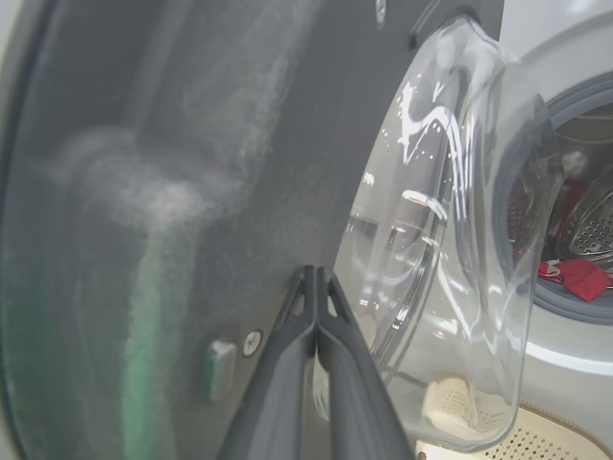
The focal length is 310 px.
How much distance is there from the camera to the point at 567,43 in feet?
1.11

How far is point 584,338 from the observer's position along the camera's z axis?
42.0 centimetres

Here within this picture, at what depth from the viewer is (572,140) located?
2.070 feet

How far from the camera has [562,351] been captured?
1.431 feet

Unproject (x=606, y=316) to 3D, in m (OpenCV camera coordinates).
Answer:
(0.417, 0.119, 0.397)

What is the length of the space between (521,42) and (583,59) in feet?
0.23

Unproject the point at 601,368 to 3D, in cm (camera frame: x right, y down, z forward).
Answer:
(42.8, 20.0, 40.8)

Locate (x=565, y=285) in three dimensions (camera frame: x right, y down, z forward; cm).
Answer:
(39.3, 8.4, 44.5)

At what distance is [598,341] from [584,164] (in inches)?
16.05

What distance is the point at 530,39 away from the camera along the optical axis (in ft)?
1.14

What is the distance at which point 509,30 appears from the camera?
35.3 centimetres

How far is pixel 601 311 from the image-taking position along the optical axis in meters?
0.40

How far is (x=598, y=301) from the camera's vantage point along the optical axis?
406mm

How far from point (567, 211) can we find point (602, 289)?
1.061ft

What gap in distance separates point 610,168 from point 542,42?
1.477 feet

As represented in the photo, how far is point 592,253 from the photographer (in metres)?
0.67
